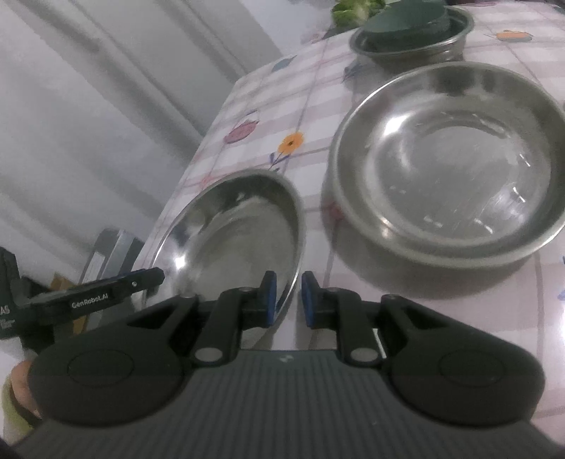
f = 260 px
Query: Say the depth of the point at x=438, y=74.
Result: Close to 0.187 m.
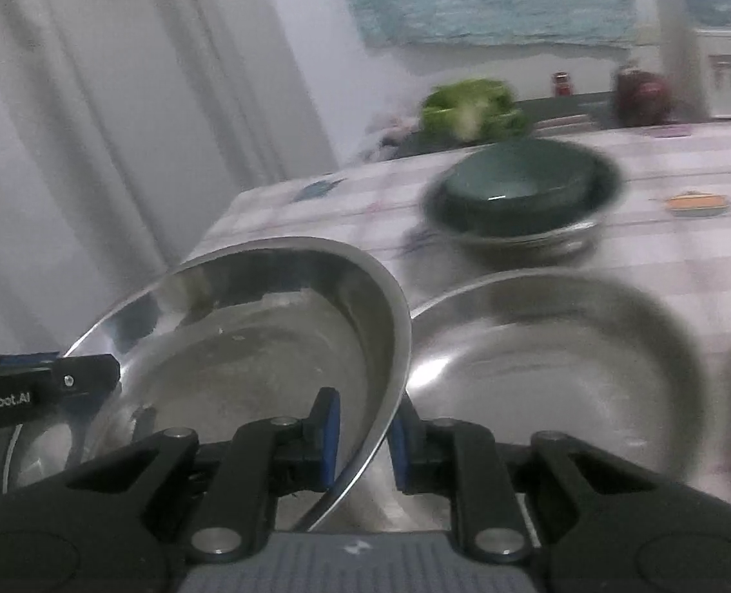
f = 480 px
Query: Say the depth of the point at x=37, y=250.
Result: Close to 1.077 m.
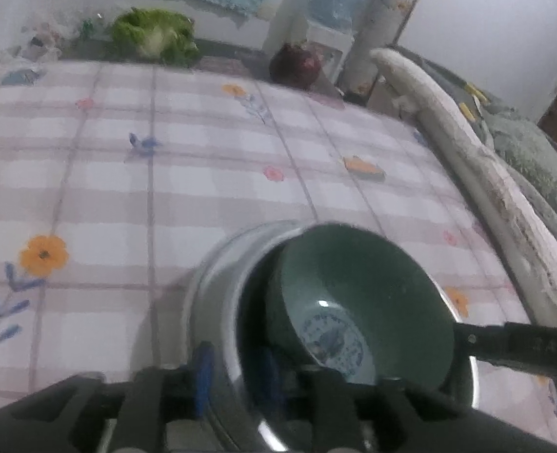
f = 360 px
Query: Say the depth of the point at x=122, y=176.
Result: Close to 0.286 m.
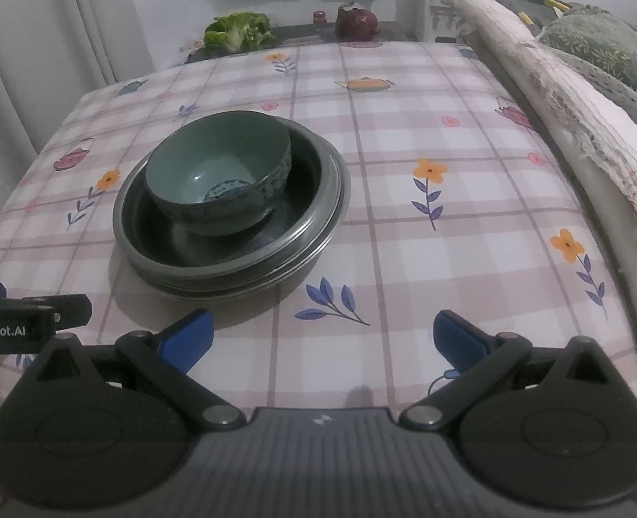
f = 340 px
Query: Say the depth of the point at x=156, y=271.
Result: Close to 0.199 m.
